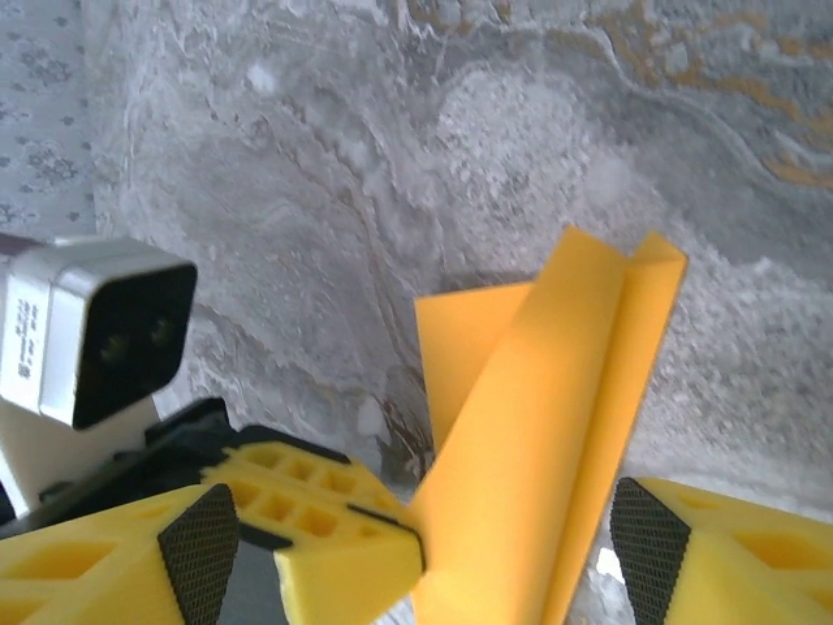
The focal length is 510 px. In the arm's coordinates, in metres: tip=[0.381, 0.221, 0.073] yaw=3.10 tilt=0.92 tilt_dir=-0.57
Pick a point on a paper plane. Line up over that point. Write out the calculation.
Paper plane: pixel (547, 418)
Spot straight below the gripper: (553, 456)
Offset right in the image ~ 0.000 m
Offset up in the image ~ 0.009 m
Image right, in the arm's axes = (cos(yaw), sin(yaw)) = (cos(3.10), sin(3.10)) = (-0.999, 0.042)
Image up, in the arm's axes = (-sin(yaw), cos(yaw)) = (-0.042, -0.999)
Move = offset right * image right + offset up * image up = 0.000 * (-0.999, 0.042) + 0.009 * (-0.042, -0.999) = (0.000, -0.009) m
New position = tip + move = (0.381, 0.221) + (0.000, -0.009) = (0.381, 0.212) m
Length of the move = sqrt(0.000**2 + (-0.009)**2) = 0.009 m
Lined up already (within 0.02 m)? 0.009 < 0.02, so yes
